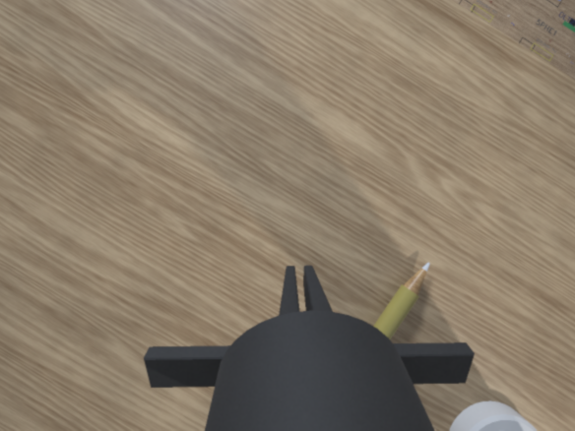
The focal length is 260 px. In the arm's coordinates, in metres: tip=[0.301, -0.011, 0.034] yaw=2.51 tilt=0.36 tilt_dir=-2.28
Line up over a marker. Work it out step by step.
Marker: pixel (401, 304)
Spot straight below the gripper: (289, 246)
Gap right in the image ≈ 0.107 m
Gap up in the image ≈ -0.055 m
Image right, in the arm's axes = (cos(yaw), sin(yaw)) = (cos(2.51), sin(2.51)) = (-0.807, 0.590)
Image up, in the arm's axes = (-sin(yaw), cos(yaw)) = (-0.590, -0.807)
Move = gap right × image right + gap up × image up = 0.107 × (-0.807, 0.590) + (-0.055) × (-0.590, -0.807) = (-0.054, 0.108) m
Goal = tip + move = (0.301, -0.011) + (-0.054, 0.108) = (0.247, 0.097) m
Length of the move = √((-0.054)² + 0.108²) = 0.121 m
Lined up to begin with (within 0.02 m)? 0.121 ≥ 0.02, so no
